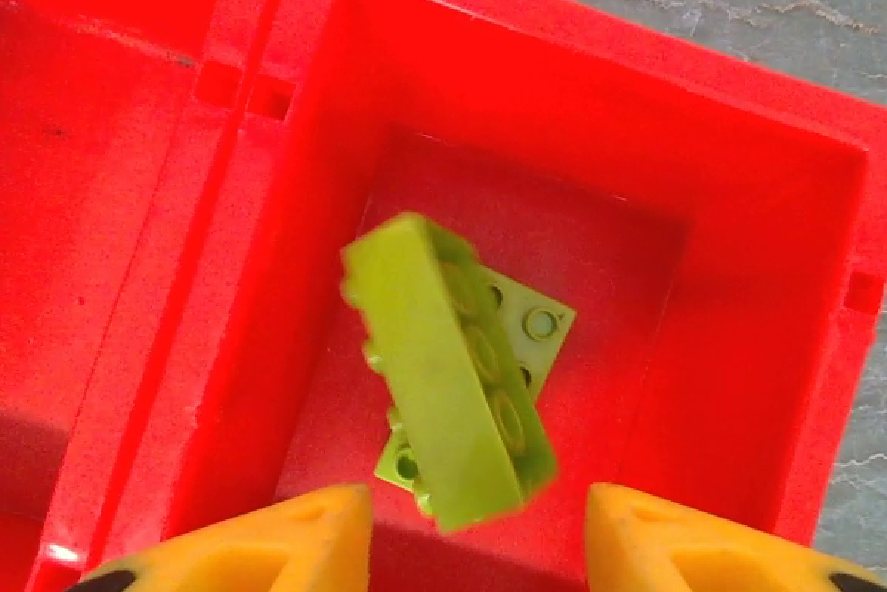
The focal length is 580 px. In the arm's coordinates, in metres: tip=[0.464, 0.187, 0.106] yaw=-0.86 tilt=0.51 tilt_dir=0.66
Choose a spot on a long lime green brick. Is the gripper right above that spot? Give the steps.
Long lime green brick: pixel (478, 458)
Where the gripper would land: (477, 475)
Offset right in the image ≈ 0.000 m
Offset up in the image ≈ 0.004 m
Image right, in the arm's axes = (cos(yaw), sin(yaw)) = (cos(-0.86), sin(-0.86)) = (0.652, -0.758)
Image up, in the arm's axes = (-sin(yaw), cos(yaw)) = (0.758, 0.652)
Move = offset right * image right + offset up * image up = 0.000 * (0.652, -0.758) + 0.004 * (0.758, 0.652) = (0.003, 0.003) m
Goal = tip + move = (0.464, 0.187) + (0.003, 0.003) = (0.467, 0.190) m
Distance to move = sqrt(0.003^2 + 0.003^2) = 0.004 m
Lined up (within 0.02 m)? 0.004 < 0.02, so yes
